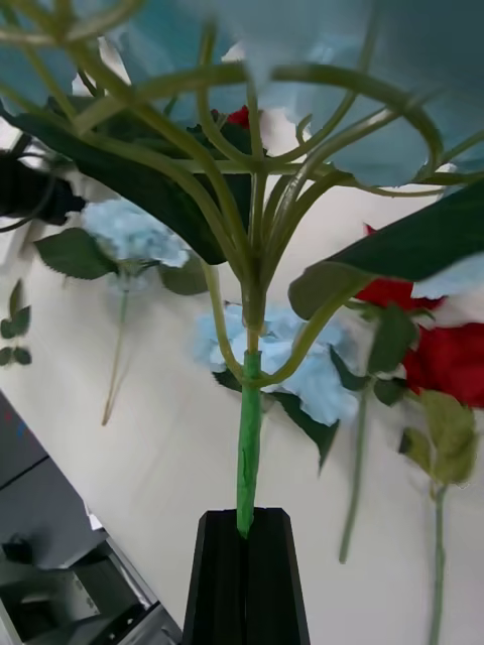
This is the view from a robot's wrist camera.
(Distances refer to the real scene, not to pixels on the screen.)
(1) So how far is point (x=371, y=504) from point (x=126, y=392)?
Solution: That's roughly 334 mm.
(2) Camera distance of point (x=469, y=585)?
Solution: Approximately 318 mm.
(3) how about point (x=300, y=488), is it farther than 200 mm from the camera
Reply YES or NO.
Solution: YES
